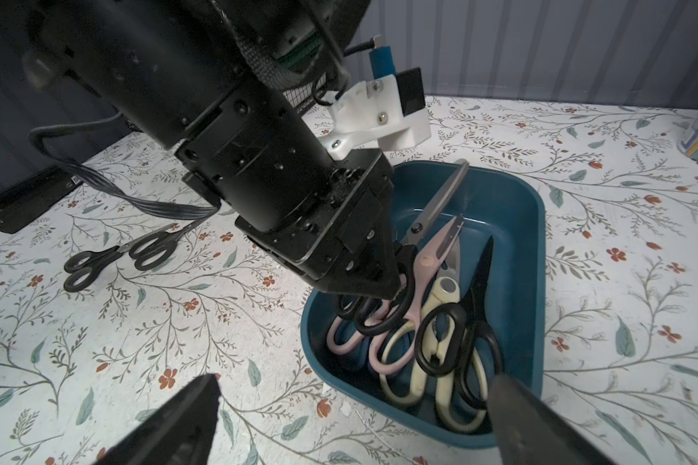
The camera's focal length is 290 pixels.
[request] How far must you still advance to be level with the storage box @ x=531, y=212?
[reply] 0.195 m
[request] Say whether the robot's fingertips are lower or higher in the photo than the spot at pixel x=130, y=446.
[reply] higher
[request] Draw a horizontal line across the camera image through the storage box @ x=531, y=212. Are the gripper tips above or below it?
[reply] below
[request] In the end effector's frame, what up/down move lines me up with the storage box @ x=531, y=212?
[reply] 0.025 m down
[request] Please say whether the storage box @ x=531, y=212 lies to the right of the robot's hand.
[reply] yes
